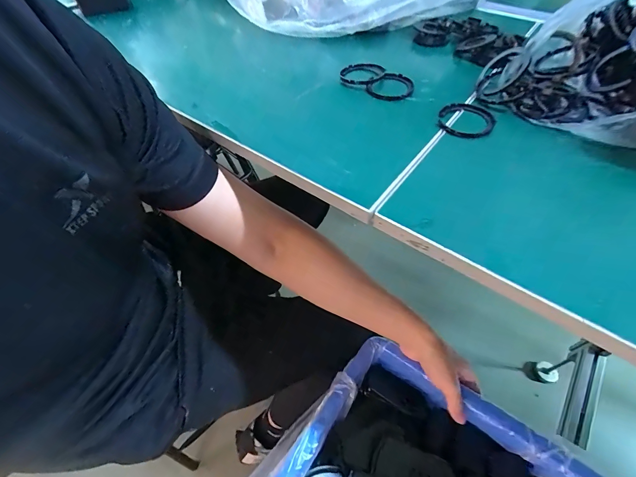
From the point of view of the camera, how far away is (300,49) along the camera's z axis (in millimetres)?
449

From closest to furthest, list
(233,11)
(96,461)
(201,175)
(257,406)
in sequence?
(201,175)
(96,461)
(233,11)
(257,406)

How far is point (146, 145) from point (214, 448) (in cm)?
95.0

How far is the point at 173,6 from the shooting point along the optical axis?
2.171 ft

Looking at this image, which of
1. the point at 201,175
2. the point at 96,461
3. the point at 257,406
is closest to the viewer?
the point at 201,175

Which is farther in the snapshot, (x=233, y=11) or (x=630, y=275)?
(x=233, y=11)

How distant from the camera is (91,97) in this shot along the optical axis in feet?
0.700

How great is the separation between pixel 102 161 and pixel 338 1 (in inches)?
14.34

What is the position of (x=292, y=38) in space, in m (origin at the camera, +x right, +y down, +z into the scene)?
(-0.036, -0.280, 0.438)

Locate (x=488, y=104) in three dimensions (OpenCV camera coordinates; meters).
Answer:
(0.171, -0.135, 0.315)

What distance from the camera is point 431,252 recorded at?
22.2 centimetres

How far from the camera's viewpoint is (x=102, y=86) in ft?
0.721

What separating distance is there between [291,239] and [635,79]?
0.358 meters

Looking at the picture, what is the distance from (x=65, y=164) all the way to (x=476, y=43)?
1.483 ft

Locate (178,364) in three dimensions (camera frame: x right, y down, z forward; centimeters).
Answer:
(-18.3, 16.5, 41.0)

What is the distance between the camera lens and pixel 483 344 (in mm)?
1095

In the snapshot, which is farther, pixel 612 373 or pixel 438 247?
pixel 612 373

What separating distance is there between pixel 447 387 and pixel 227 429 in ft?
2.589

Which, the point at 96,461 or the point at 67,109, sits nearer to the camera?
the point at 67,109

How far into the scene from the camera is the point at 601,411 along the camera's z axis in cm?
102.7

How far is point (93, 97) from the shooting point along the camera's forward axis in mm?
215

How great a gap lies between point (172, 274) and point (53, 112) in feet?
0.987

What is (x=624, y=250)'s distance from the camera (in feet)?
1.275
